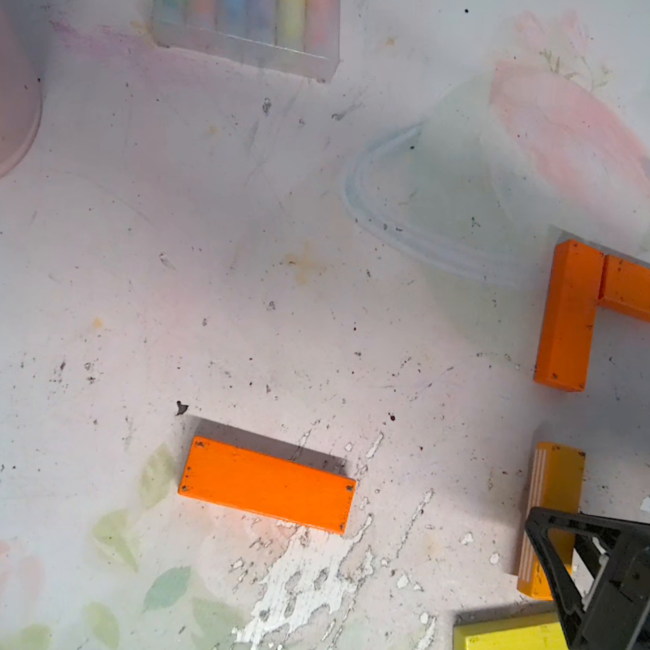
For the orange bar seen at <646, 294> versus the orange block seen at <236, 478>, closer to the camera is the orange block.
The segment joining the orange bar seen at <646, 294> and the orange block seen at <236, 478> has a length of 29 cm.
